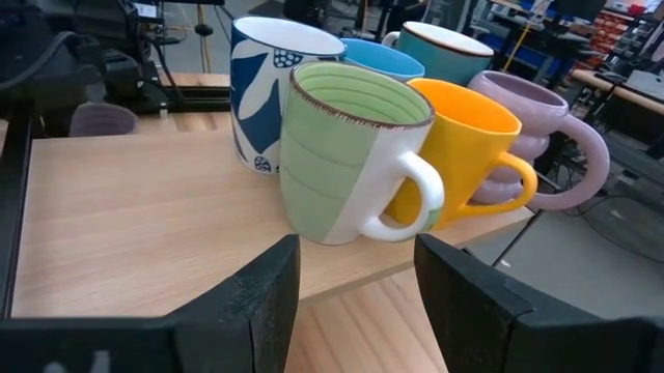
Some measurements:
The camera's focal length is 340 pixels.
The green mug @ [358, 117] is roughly 81 millimeters across.
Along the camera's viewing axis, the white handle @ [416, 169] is 181 millimeters out.
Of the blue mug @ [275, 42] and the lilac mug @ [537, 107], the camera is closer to the blue mug.
